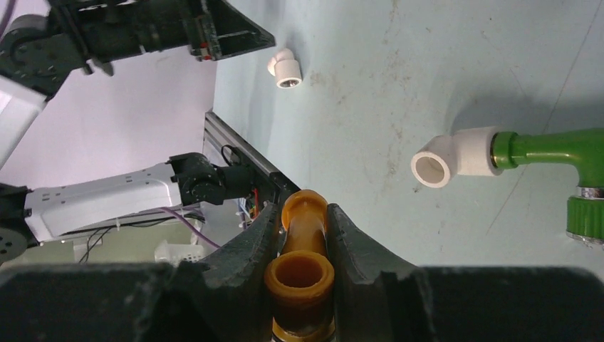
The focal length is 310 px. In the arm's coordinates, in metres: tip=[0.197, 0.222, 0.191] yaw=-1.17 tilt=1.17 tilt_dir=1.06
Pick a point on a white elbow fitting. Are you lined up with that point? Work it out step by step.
White elbow fitting: pixel (453, 157)
Where the gripper would land, going straight down: (306, 207)
Offset right in the picture ≈ -0.005 m, ignoring height (the point only appears right of the landing spot because of the viewpoint)
Offset up in the picture ≈ 0.023 m
Picture right, in the arm's axes = (cos(yaw), sin(yaw)) = (cos(-1.17), sin(-1.17)) = (0.390, -0.921)
Picture up, in the arm's axes = (-sin(yaw), cos(yaw)) = (0.921, 0.390)
Move = offset right × picture right + offset up × picture up = -0.005 × (0.390, -0.921) + 0.023 × (0.921, 0.390) = (0.019, 0.014) m
Goal = tip + move = (0.197, 0.222) + (0.019, 0.014) = (0.216, 0.236) m
Length of the move = √(0.019² + 0.014²) = 0.024 m
Lined up (within 0.02 m)? 0.024 ≥ 0.02, so no
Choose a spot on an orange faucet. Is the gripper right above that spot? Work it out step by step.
Orange faucet: pixel (302, 274)
Where the gripper would land, going straight down: (306, 207)
Offset right in the picture ≈ 0.041 m
Offset up in the picture ≈ -0.013 m
Picture right, in the arm's axes = (cos(yaw), sin(yaw)) = (cos(-1.17), sin(-1.17)) = (0.390, -0.921)
Picture up, in the arm's axes = (-sin(yaw), cos(yaw)) = (0.921, 0.390)
Move = offset right × picture right + offset up × picture up = 0.041 × (0.390, -0.921) + (-0.013) × (0.921, 0.390) = (0.004, -0.043) m
Goal = tip + move = (0.197, 0.222) + (0.004, -0.043) = (0.201, 0.179) m
Length of the move = √(0.004² + (-0.043)²) = 0.043 m
Lined up (within 0.02 m)? 0.043 ≥ 0.02, so no
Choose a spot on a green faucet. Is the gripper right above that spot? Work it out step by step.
Green faucet: pixel (555, 151)
Where the gripper would land, going straight down: (306, 207)
Offset right in the picture ≈ 0.053 m
Offset up in the picture ≈ 0.027 m
Picture right, in the arm's axes = (cos(yaw), sin(yaw)) = (cos(-1.17), sin(-1.17)) = (0.390, -0.921)
Picture up, in the arm's axes = (-sin(yaw), cos(yaw)) = (0.921, 0.390)
Move = offset right × picture right + offset up × picture up = 0.053 × (0.390, -0.921) + 0.027 × (0.921, 0.390) = (0.046, -0.038) m
Goal = tip + move = (0.197, 0.222) + (0.046, -0.038) = (0.243, 0.184) m
Length of the move = √(0.046² + (-0.038)²) = 0.060 m
Lined up (within 0.02 m)? 0.060 ≥ 0.02, so no
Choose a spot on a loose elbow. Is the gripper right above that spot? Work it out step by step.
Loose elbow: pixel (285, 69)
Where the gripper would land, going straight down: (306, 207)
Offset right in the picture ≈ -0.265 m
Offset up in the picture ≈ 0.147 m
Picture right, in the arm's axes = (cos(yaw), sin(yaw)) = (cos(-1.17), sin(-1.17)) = (0.390, -0.921)
Picture up, in the arm's axes = (-sin(yaw), cos(yaw)) = (0.921, 0.390)
Move = offset right × picture right + offset up × picture up = -0.265 × (0.390, -0.921) + 0.147 × (0.921, 0.390) = (0.032, 0.301) m
Goal = tip + move = (0.197, 0.222) + (0.032, 0.301) = (0.229, 0.523) m
Length of the move = √(0.032² + 0.301²) = 0.303 m
Lined up (within 0.02 m)? 0.303 ≥ 0.02, so no
